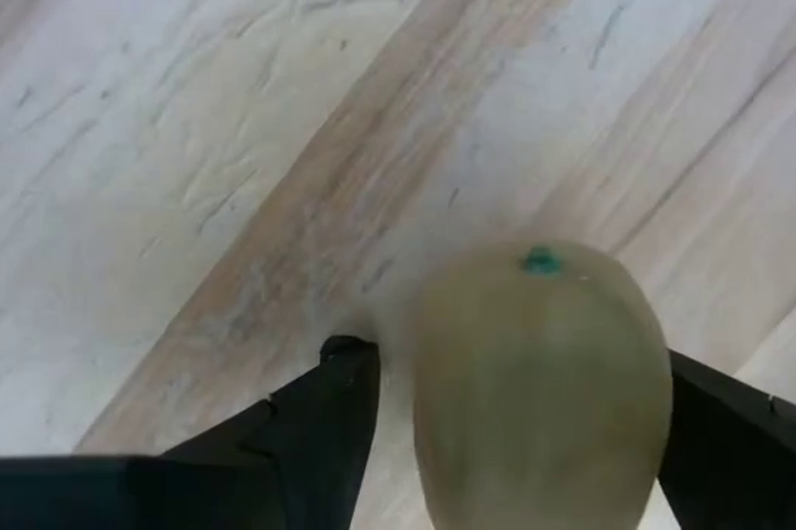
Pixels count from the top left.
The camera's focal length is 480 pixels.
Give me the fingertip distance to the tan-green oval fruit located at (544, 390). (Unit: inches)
About 1.4 in.

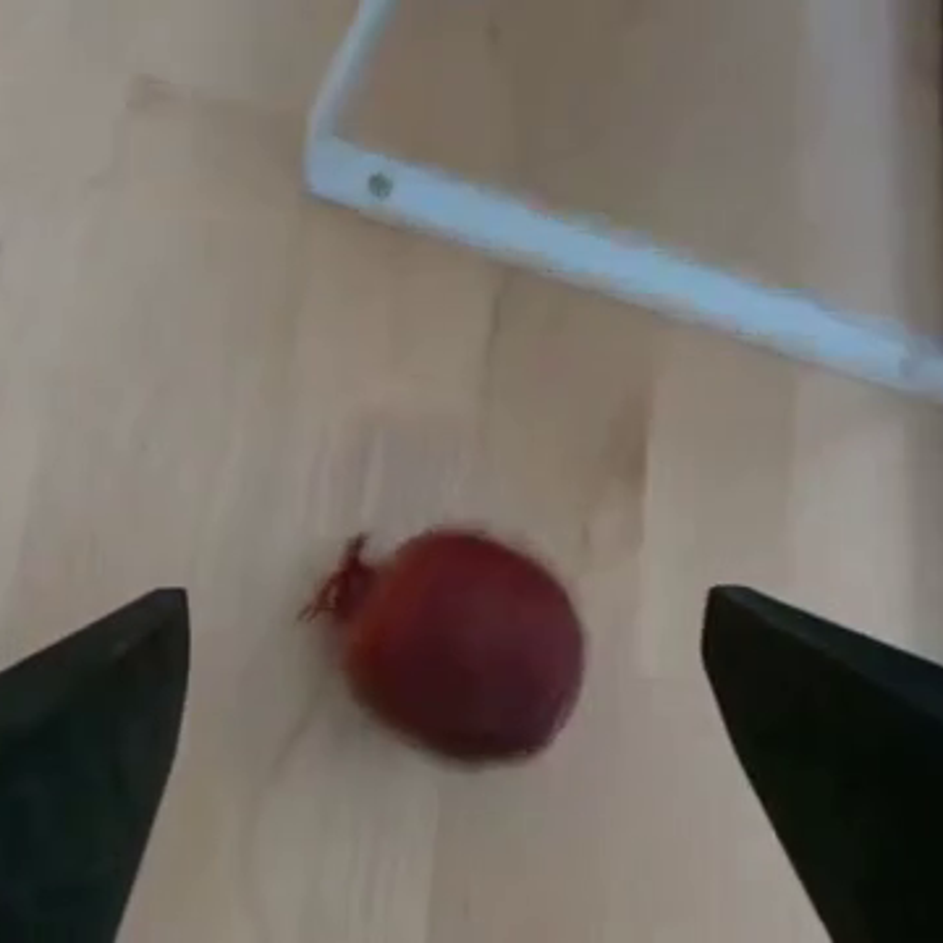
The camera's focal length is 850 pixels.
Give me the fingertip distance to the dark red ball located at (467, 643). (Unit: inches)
About 1.5 in.

